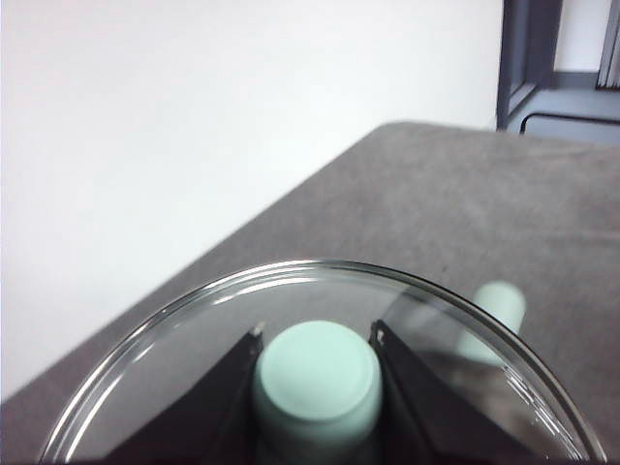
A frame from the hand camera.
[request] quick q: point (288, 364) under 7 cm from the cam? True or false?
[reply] False
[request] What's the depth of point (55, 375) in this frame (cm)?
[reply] 44.9 cm
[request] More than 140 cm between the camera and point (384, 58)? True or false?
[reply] False
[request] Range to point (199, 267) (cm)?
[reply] 56.1 cm
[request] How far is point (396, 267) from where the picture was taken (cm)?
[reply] 50.6 cm
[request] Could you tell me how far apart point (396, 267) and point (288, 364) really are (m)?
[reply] 0.419 m
